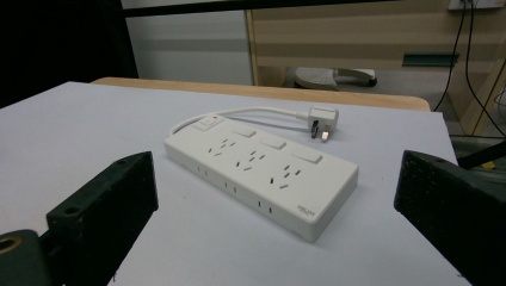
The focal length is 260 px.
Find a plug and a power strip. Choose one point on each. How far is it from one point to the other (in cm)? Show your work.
Plug: pixel (322, 117), depth ≈ 31.7 cm
Power strip: pixel (289, 180), depth ≈ 23.8 cm
Gap across the image ≈ 8.4 cm
Depth gap = 31.7 - 23.8 = 7.9 cm
Straight-line distance = sqrt(gap across the image^2 + depth gap^2) = sqrt(8.4^2 + 7.9^2) = 11.5 cm
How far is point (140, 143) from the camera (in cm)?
36.8
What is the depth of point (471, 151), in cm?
123.2
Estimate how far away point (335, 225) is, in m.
0.221
